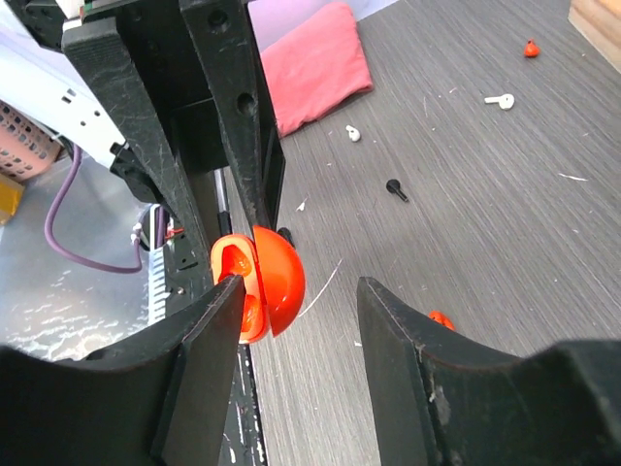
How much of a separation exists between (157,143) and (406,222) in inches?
12.27

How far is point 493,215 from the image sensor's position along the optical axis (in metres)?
0.386

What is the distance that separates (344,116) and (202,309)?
1.554ft

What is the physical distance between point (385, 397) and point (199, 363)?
4.8 centimetres

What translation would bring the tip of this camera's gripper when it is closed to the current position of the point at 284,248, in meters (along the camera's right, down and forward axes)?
(-0.006, -0.013, 0.007)

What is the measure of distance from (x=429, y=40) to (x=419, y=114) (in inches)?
5.65

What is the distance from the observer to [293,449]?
13.76 inches

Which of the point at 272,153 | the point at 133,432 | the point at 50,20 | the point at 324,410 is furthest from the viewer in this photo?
the point at 324,410

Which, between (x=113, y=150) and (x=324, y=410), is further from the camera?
(x=113, y=150)

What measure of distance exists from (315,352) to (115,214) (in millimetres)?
423

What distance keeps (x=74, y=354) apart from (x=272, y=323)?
467 mm

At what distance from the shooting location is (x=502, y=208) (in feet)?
1.269

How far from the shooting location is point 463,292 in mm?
361

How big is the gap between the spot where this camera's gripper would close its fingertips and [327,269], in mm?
279

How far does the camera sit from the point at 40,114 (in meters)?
0.387

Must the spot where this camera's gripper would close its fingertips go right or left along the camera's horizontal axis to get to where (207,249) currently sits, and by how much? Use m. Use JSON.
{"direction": "left", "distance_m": 0.043}

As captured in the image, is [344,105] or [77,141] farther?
[344,105]

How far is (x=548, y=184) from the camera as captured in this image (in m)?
0.381

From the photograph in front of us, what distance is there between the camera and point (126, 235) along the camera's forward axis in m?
0.580

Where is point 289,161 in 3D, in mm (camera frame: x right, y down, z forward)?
(-22, -105, 530)

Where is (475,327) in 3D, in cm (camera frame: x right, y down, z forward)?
(15.4, 8.2, 34.3)

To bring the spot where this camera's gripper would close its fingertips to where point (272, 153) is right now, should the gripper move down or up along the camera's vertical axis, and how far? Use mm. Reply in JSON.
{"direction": "up", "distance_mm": 63}

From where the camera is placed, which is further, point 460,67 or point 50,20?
point 460,67

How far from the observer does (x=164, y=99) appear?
0.174m

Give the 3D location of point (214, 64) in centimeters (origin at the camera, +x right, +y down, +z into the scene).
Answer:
(-3.6, -6.8, 15.0)

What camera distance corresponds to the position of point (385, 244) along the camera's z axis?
0.416 metres

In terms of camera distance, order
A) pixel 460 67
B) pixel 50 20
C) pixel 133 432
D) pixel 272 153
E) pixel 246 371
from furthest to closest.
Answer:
pixel 460 67
pixel 246 371
pixel 50 20
pixel 272 153
pixel 133 432
